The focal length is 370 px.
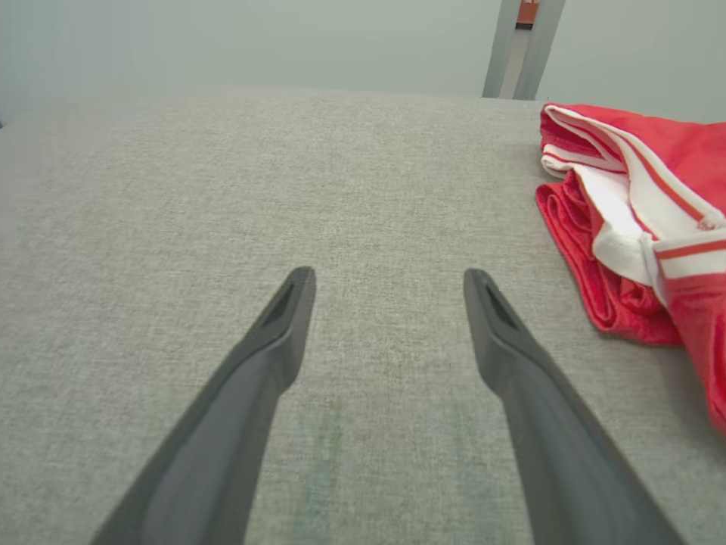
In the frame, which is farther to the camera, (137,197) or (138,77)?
(138,77)

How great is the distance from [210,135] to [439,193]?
0.188 m

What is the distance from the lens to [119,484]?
0.129 m

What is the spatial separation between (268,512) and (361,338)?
0.231 ft

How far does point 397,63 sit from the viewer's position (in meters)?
0.620

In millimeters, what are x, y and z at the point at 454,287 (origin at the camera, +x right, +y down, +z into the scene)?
(45, 7, 178)

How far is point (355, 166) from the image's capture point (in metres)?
0.251

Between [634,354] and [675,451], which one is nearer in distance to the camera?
[675,451]

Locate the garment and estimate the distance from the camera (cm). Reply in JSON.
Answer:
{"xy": [711, 228], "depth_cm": 14.2}

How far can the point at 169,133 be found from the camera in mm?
292

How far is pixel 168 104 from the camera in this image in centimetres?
34.2

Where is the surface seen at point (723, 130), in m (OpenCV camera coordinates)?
(0.238, -0.093, 0.219)

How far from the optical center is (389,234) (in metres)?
0.204

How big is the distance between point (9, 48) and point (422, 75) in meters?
0.746

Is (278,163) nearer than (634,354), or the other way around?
(634,354)

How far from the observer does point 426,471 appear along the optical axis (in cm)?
12.9

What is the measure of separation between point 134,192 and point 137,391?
142mm

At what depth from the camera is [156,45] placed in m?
0.621
